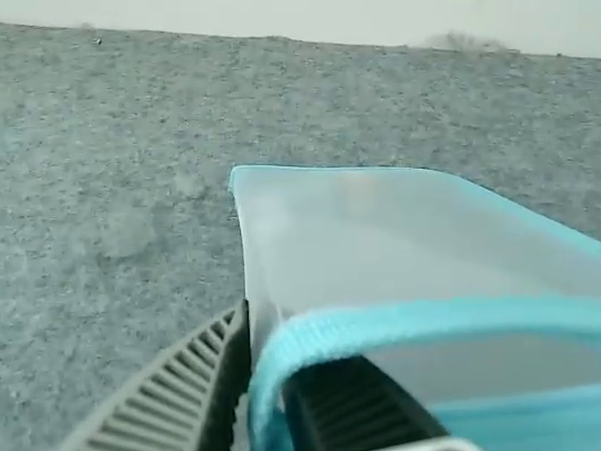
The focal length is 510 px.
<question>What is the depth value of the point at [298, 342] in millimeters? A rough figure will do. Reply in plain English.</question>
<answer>The point at [298, 342] appears at a camera distance of 99 millimeters.</answer>
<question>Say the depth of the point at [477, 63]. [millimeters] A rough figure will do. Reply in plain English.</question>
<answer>The point at [477, 63] sits 406 millimeters from the camera.</answer>
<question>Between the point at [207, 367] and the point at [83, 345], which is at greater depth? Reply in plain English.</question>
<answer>In this photo, of the point at [207, 367] and the point at [83, 345], the more distant one is the point at [83, 345].</answer>
